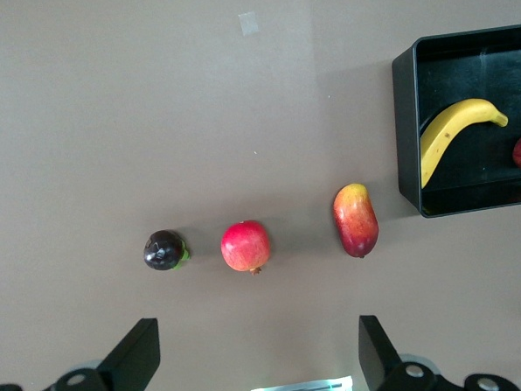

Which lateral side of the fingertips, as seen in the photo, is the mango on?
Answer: Right
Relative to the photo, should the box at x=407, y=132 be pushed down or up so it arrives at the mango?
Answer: Down
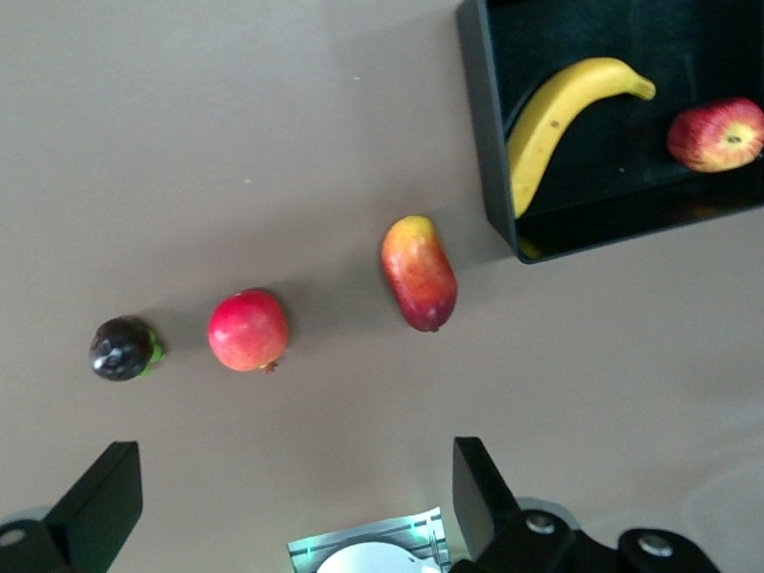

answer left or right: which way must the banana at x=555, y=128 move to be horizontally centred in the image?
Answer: Left
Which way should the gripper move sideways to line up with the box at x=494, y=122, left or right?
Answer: Right
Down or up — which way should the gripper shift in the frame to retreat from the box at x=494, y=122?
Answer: Down
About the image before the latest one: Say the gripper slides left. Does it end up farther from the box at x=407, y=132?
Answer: Yes
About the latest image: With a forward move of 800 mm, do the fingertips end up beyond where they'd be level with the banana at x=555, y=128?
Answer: Yes
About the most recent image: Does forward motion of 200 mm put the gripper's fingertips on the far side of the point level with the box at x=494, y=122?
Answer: No
